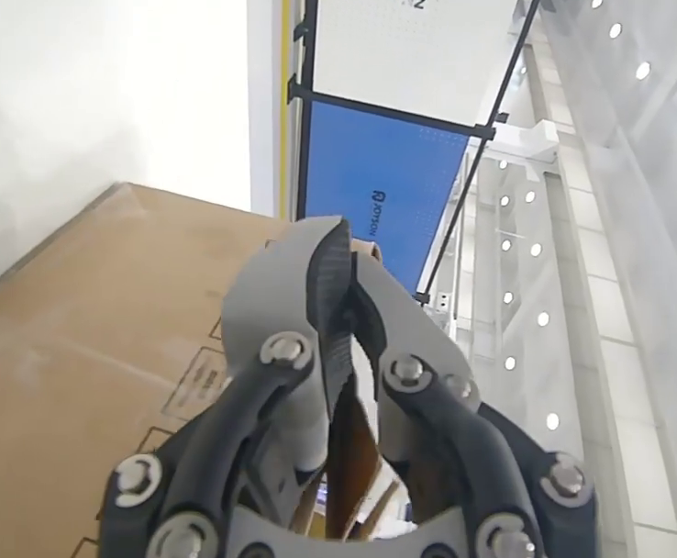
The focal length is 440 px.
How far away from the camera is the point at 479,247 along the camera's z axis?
10.21 metres

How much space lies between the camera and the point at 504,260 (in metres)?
10.22

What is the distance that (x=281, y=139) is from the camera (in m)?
2.49

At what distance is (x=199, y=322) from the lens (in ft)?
0.65

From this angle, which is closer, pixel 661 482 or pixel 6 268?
pixel 6 268

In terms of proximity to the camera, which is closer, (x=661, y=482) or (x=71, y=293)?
(x=71, y=293)

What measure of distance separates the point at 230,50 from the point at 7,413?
1.045 feet

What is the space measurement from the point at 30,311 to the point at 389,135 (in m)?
2.47

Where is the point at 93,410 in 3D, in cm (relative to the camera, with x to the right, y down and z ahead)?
(-9.0, 4.8, 16.2)

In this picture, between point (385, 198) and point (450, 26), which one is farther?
point (385, 198)

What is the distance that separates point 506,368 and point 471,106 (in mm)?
8452

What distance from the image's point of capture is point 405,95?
7.506ft

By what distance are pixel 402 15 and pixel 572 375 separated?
8.59 meters

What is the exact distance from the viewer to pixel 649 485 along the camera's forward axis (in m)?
6.88

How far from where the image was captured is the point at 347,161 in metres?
2.67

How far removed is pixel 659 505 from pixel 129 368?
9040 mm

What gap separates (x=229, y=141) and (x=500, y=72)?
6.910ft

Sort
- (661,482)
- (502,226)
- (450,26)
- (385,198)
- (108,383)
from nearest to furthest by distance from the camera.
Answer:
(108,383) < (450,26) < (385,198) < (661,482) < (502,226)

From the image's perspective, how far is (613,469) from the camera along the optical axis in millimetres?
7412

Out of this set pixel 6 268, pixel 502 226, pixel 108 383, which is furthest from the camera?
pixel 502 226

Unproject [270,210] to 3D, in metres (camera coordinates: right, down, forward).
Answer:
(-0.420, -0.425, 2.714)

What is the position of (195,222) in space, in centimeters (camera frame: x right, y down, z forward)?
(-8.1, -3.2, 25.0)

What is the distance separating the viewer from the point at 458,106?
2260 millimetres
